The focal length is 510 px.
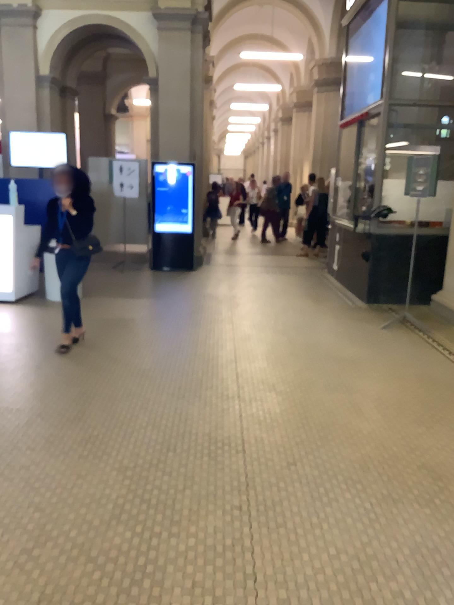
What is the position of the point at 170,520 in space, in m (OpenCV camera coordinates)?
(-0.25, 1.01, 2.29)

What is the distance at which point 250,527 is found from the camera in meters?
2.26

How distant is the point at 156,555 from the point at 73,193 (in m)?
3.19

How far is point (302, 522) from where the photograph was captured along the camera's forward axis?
230 cm

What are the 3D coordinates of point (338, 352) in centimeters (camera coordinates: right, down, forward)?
(101, 51, 457)

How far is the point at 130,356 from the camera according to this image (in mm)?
4359

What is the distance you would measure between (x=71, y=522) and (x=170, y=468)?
1.96ft

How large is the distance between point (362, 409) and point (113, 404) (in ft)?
5.54

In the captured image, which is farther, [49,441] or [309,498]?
[49,441]

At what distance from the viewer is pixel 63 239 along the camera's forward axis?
449 centimetres

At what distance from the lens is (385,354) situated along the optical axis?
14.9 ft

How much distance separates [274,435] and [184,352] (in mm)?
1599

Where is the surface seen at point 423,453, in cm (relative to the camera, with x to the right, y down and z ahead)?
(112, 90, 291)

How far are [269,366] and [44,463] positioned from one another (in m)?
2.04

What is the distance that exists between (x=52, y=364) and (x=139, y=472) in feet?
5.93

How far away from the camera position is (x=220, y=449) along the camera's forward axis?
9.55ft

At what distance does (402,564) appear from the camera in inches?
81.1

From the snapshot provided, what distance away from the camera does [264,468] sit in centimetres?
273

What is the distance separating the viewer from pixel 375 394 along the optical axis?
12.1ft
